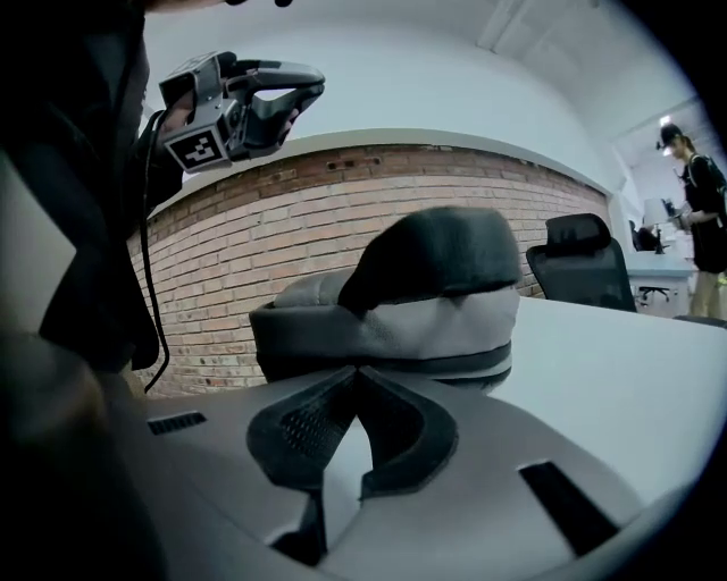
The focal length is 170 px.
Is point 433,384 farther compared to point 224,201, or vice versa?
point 224,201

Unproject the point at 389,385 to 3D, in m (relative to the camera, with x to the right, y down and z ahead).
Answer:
(0.015, 0.051, 0.080)

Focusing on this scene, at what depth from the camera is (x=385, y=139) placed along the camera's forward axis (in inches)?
22.45

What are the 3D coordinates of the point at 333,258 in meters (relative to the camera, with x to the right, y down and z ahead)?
(-0.102, -0.107, 0.660)

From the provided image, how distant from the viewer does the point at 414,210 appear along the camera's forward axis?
2.191ft

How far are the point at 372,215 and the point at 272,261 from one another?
1.457 feet

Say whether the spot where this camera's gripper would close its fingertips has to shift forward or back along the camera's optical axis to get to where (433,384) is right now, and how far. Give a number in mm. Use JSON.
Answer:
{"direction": "back", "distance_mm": 28}

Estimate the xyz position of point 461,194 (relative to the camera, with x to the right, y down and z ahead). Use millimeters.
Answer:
(474, -422, 674)

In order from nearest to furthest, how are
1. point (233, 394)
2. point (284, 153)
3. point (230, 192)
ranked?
point (233, 394), point (284, 153), point (230, 192)

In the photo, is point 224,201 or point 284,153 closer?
point 284,153

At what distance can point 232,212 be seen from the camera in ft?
2.057

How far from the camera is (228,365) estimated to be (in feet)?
2.155

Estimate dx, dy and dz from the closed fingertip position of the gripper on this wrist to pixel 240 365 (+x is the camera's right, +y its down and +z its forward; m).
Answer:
(-0.545, 0.321, 0.553)

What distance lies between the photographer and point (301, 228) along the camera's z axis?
0.648 meters

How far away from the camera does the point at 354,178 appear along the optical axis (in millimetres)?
648

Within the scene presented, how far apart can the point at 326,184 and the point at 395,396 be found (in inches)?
29.75

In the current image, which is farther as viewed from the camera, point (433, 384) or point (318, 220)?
point (318, 220)

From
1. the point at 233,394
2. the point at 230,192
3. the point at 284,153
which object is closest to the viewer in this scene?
the point at 233,394

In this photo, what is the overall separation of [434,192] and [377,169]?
26.6 centimetres

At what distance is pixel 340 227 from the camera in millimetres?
655

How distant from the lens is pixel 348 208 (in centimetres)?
65.3

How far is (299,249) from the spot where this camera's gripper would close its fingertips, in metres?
0.623

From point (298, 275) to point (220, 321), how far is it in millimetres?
435

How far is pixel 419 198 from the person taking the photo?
2.184 ft

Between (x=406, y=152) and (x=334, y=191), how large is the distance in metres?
0.380

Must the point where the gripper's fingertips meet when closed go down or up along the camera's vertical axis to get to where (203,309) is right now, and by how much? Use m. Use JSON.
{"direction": "down", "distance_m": 0.059}

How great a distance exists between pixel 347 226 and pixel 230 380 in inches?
35.96
